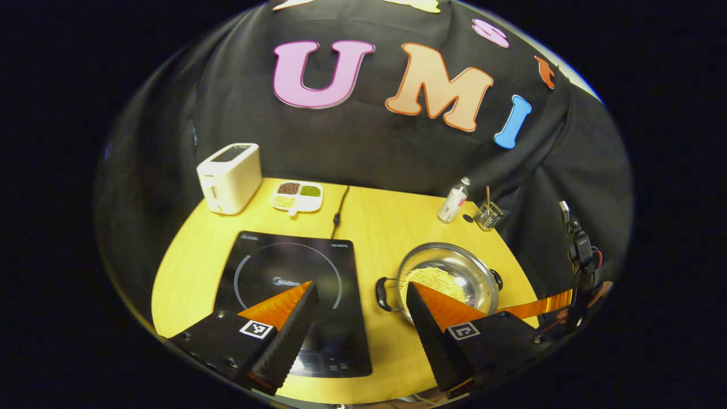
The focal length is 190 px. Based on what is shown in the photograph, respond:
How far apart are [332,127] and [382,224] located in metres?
0.371

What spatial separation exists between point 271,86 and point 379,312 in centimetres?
74.2

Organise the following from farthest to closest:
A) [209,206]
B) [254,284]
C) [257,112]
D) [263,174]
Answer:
[263,174] → [257,112] → [209,206] → [254,284]

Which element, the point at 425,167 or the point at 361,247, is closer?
the point at 361,247

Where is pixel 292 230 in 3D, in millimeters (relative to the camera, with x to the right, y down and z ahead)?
(-183, 64, 426)

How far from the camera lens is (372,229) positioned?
49.7cm

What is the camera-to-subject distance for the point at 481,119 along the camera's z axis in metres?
0.473

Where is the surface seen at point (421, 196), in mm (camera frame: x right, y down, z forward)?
(222, -52, 695)

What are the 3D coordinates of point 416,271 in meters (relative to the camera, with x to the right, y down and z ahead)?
(0.113, 0.159, 0.367)

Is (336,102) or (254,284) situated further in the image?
(336,102)

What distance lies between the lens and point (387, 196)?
657mm

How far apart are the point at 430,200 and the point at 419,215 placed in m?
0.127

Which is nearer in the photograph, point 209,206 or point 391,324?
point 391,324

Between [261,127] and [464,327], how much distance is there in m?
0.697

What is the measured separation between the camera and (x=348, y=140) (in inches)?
21.32

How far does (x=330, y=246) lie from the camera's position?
37.7cm

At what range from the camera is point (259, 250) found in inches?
12.31

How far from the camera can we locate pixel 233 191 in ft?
1.243

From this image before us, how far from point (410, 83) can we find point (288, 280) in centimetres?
63.3

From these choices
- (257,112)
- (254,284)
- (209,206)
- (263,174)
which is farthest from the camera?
(263,174)

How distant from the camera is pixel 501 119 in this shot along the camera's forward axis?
1.498 ft

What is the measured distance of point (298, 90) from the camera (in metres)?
0.411

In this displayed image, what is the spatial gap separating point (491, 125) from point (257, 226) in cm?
84.5
